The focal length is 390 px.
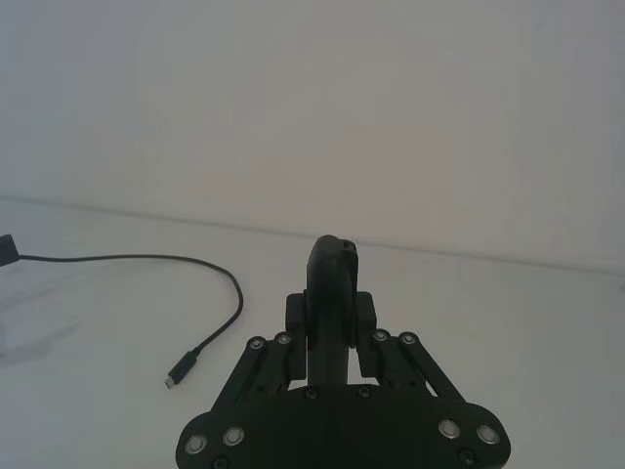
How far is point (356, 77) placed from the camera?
48.4 cm

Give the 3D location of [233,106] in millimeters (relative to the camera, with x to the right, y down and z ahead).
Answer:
(-113, -179, 538)

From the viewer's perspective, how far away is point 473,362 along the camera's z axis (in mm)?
316

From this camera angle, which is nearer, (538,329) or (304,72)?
(538,329)

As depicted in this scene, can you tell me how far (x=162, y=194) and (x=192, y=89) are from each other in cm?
18.7

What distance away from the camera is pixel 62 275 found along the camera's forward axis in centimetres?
41.2

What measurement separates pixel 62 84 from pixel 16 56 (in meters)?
0.076

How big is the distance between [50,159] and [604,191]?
84.1cm

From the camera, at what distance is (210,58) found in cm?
51.3

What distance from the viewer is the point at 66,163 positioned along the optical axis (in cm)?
64.8

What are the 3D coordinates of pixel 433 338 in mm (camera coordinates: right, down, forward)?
(105, 92, 340)

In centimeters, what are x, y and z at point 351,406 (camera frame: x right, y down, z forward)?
(1.0, 4.9, 10.8)

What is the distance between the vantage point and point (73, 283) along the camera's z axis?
0.399 meters

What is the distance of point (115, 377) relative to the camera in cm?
29.1

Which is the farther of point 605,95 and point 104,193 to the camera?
point 104,193

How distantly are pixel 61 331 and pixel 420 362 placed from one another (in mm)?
332

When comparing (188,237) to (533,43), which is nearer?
(533,43)

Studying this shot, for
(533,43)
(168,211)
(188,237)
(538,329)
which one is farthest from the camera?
(168,211)

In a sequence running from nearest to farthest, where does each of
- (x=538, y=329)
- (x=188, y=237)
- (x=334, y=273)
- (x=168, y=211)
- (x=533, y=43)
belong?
(x=334, y=273), (x=538, y=329), (x=533, y=43), (x=188, y=237), (x=168, y=211)

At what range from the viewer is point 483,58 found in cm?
44.5

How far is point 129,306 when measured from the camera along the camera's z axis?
0.364 meters

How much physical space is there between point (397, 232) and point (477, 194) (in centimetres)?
12.1

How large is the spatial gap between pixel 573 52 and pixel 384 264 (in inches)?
12.60
